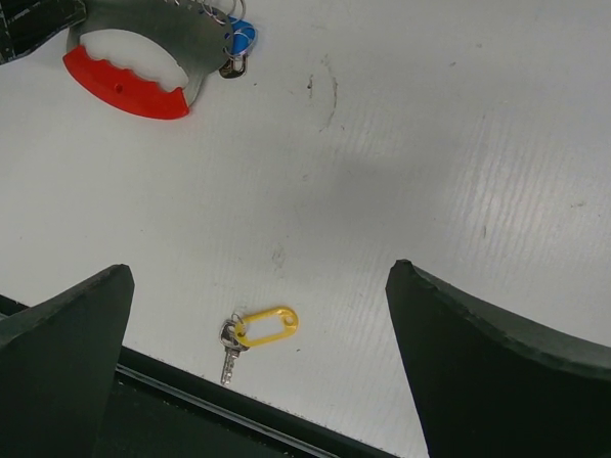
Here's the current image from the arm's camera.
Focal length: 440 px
The key at pixel 258,330 lies ahead of the gripper tips, along the gripper axis, by 6 centimetres.
